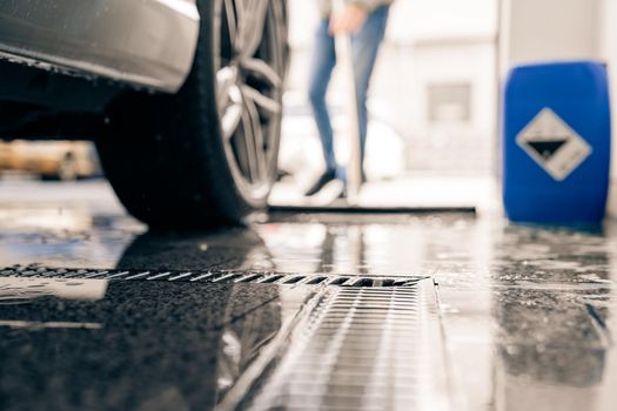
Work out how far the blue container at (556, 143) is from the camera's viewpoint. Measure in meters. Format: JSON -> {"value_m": 3.10}
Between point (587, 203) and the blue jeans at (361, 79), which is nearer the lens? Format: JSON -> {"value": "point (587, 203)"}
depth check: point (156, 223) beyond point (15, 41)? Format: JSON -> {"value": true}
